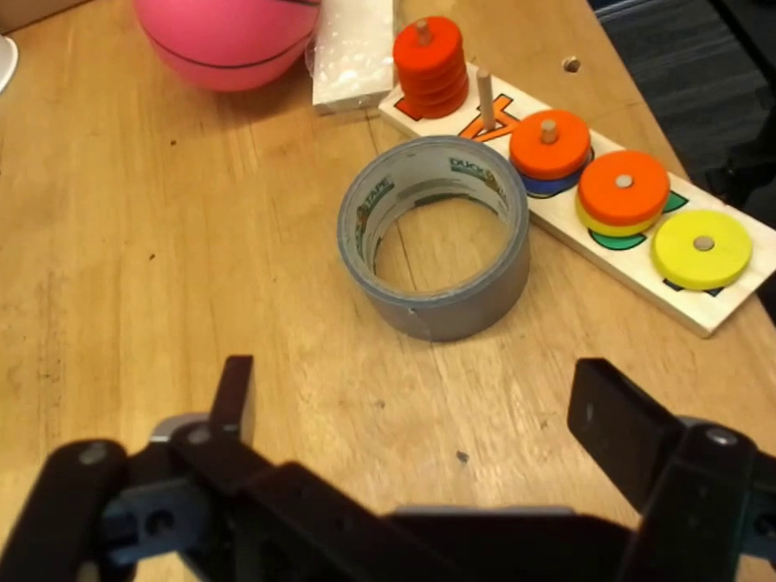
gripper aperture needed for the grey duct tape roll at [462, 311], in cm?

Around 8.8 cm, I'd say.

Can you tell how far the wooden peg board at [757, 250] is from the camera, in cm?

25.5 cm or so.

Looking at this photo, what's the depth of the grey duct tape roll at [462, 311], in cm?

Maybe 26.8 cm.

